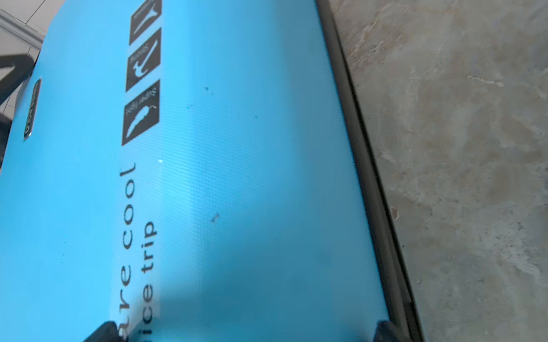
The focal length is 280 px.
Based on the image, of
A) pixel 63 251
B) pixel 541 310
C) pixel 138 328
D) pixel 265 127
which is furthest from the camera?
pixel 541 310

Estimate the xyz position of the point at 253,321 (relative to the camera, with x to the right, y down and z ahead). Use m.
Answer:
(-0.006, 0.039, 0.078)

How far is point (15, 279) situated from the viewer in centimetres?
16.6

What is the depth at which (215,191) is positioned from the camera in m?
0.09

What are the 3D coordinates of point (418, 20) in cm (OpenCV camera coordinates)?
(14.5, -14.4, 31.3)

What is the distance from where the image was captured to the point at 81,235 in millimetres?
125

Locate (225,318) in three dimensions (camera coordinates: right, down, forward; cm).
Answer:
(-1.4, 3.8, 7.5)

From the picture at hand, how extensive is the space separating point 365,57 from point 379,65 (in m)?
0.02

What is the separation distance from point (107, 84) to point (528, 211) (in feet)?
0.95

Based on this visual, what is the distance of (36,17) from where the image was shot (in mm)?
605

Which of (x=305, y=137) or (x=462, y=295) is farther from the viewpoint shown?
(x=462, y=295)

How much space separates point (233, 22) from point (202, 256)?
91 millimetres

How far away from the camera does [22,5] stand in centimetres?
57.5

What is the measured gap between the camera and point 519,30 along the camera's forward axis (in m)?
0.26

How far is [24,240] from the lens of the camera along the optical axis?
171mm

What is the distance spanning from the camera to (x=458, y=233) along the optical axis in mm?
239

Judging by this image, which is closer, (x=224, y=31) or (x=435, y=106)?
(x=224, y=31)

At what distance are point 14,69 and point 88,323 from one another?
29.6 cm

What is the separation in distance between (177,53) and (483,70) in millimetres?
269

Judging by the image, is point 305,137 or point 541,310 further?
point 541,310

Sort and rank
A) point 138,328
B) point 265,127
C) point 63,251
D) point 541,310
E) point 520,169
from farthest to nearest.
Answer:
point 520,169
point 541,310
point 63,251
point 265,127
point 138,328

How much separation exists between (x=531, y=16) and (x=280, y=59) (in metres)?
0.26

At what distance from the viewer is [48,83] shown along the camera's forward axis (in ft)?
0.71
